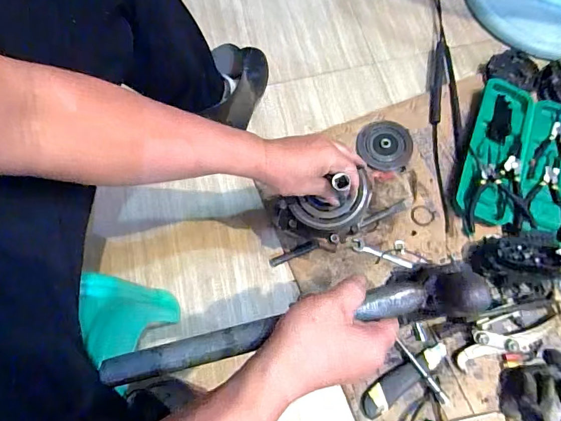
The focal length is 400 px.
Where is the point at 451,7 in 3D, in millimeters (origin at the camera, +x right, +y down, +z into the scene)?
(404, -480, 949)

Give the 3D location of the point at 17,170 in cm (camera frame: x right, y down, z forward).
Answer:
(-21.5, -3.3, 32.7)

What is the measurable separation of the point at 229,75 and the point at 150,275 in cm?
37.9

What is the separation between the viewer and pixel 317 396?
64.5cm

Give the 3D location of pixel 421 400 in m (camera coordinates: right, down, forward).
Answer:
(0.214, 0.289, 0.609)

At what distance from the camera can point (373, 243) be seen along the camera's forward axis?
2.349 feet

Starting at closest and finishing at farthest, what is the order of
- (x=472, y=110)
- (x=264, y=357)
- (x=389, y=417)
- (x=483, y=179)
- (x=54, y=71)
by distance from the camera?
(x=264, y=357) → (x=54, y=71) → (x=389, y=417) → (x=483, y=179) → (x=472, y=110)

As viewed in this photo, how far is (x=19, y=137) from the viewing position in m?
0.303

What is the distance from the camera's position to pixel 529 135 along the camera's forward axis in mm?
771

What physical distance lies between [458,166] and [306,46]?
42.0 centimetres

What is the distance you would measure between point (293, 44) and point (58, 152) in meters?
0.686

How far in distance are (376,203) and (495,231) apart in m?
0.212

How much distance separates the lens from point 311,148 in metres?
0.458

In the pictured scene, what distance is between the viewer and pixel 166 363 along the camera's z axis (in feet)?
1.120

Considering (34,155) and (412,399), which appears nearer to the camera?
(34,155)

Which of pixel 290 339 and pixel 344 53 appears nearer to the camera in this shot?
pixel 290 339

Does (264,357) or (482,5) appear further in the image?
(482,5)

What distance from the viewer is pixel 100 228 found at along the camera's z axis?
2.396 ft

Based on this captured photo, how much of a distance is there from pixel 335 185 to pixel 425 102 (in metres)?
0.472

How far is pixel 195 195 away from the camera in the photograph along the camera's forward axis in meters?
0.763

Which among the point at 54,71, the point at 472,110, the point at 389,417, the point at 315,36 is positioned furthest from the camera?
the point at 315,36

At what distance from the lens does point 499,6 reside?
35.94 inches

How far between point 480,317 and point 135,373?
1.611 feet
